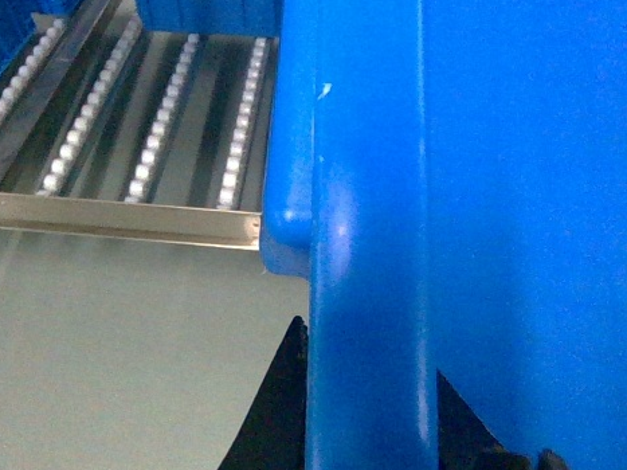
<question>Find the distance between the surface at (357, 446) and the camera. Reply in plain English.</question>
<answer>The z-distance from the camera to the surface at (357, 446) is 0.072 m.</answer>
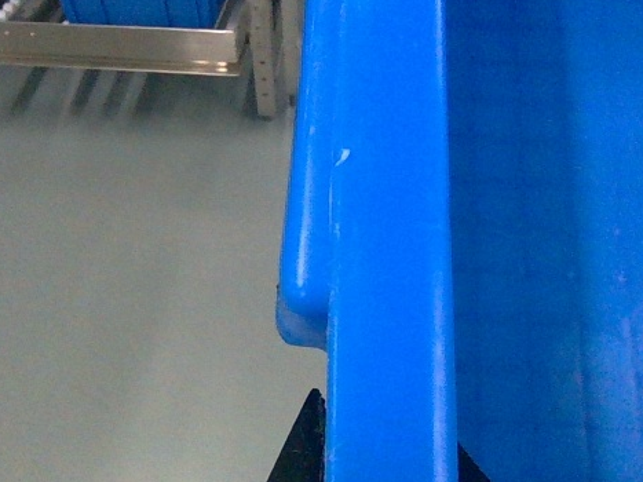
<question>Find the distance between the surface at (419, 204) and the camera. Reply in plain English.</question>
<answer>The z-distance from the camera to the surface at (419, 204) is 0.071 m.</answer>
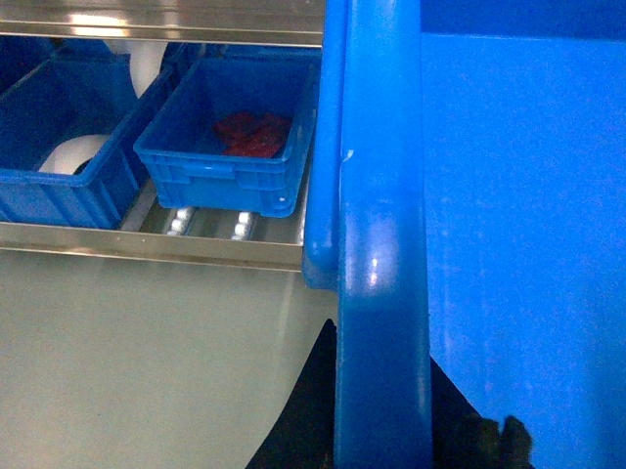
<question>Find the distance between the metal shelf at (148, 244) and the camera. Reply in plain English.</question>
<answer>The z-distance from the camera to the metal shelf at (148, 244) is 0.913 m.</answer>
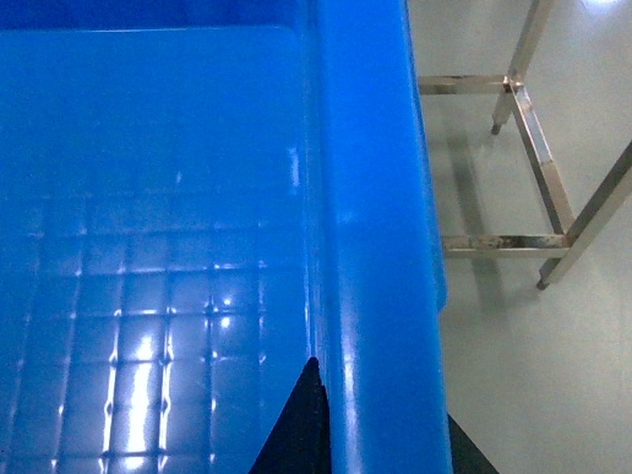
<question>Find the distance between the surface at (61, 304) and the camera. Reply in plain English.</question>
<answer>The z-distance from the camera to the surface at (61, 304) is 0.229 m.</answer>
